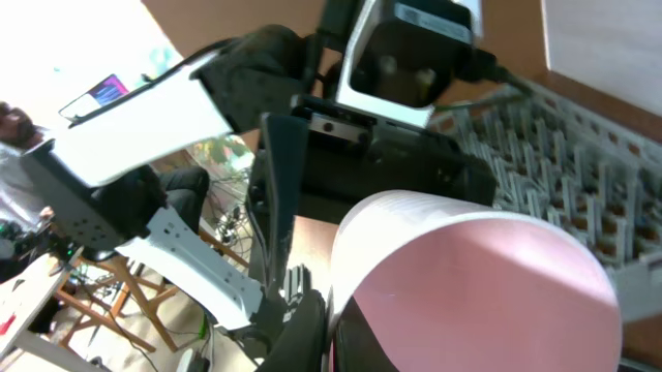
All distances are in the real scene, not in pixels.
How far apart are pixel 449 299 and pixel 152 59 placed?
2.625m

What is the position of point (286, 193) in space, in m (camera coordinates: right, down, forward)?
(-0.018, 0.004, 0.146)

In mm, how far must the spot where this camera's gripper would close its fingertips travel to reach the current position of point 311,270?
653

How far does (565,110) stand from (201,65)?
0.645m

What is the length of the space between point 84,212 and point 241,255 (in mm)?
1967

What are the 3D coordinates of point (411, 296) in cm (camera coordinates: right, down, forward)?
(3.7, 5.0, 15.0)

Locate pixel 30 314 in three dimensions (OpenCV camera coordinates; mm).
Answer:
(-1053, 459, 1178)

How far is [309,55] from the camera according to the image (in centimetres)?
23.8

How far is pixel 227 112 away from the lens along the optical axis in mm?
258

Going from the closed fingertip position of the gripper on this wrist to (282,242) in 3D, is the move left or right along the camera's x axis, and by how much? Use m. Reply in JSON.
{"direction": "left", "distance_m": 0.019}

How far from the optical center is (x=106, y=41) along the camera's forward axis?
2.201m

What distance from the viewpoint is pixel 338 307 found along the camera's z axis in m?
0.079

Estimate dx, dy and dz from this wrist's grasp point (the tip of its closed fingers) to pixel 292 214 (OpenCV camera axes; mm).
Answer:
(-15, -22, 50)

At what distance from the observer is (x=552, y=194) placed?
57.1cm

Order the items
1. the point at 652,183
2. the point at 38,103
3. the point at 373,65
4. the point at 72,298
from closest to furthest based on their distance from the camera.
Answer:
the point at 373,65 < the point at 652,183 < the point at 72,298 < the point at 38,103

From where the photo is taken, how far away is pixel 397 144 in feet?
0.575

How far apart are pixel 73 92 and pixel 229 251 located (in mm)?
1584

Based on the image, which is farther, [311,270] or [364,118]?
[311,270]

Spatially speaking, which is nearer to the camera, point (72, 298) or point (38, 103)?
point (72, 298)

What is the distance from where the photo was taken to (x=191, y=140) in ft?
0.929

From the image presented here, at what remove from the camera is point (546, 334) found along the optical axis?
110 millimetres

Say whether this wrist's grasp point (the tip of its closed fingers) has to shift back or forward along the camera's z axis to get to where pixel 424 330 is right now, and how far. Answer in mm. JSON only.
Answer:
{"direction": "forward", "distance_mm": 48}

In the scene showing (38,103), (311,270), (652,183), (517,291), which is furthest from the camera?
(38,103)

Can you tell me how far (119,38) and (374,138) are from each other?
2637 mm

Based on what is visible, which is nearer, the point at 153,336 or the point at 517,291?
the point at 517,291

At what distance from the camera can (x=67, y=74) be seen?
226.9cm

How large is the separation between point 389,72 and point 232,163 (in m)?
2.536
